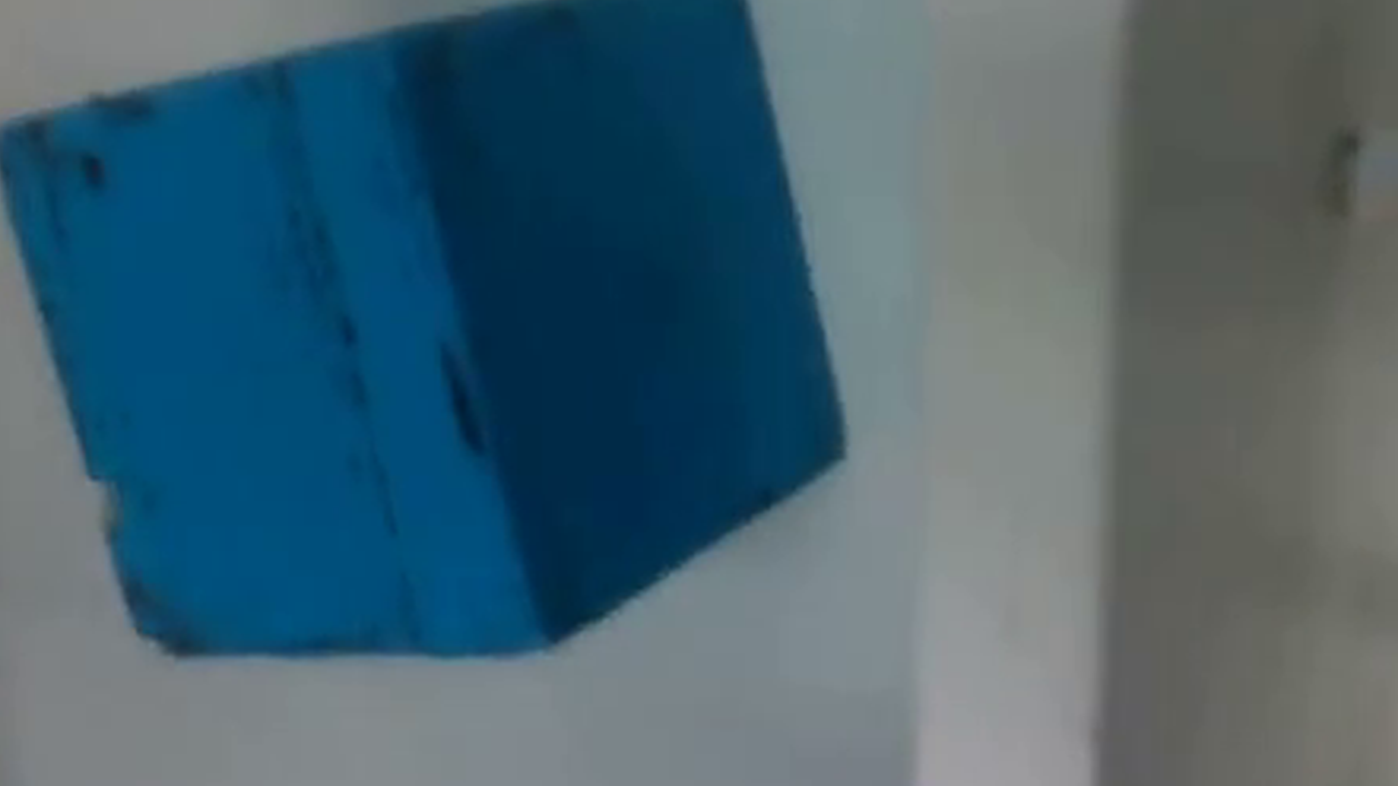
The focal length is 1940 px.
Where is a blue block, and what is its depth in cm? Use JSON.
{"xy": [432, 312], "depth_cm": 15.5}
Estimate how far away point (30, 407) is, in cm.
26.2
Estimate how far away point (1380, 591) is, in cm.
15.1
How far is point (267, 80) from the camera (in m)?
0.16
